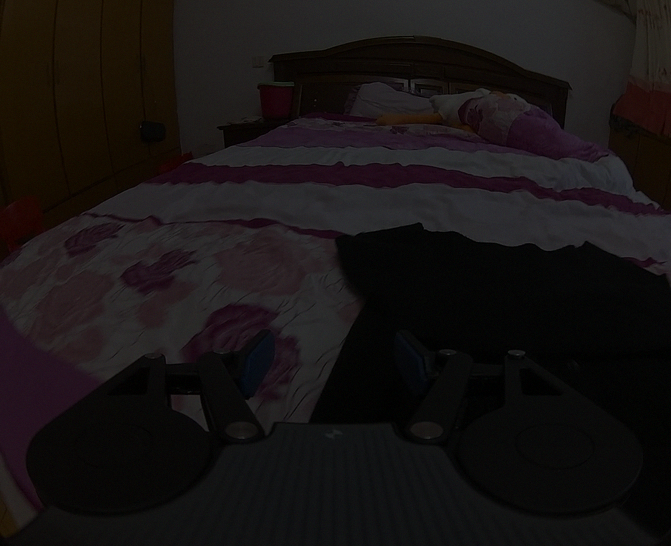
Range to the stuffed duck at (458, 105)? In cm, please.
130 centimeters
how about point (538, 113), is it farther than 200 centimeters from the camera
No
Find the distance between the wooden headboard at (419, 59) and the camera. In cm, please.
173 centimeters
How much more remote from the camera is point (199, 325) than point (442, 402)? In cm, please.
17 centimeters
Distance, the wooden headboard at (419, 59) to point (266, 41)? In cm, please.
112 centimeters
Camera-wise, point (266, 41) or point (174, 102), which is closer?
Point (266, 41)
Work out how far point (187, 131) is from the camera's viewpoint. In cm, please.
232 centimeters
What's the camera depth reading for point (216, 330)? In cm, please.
23 centimeters
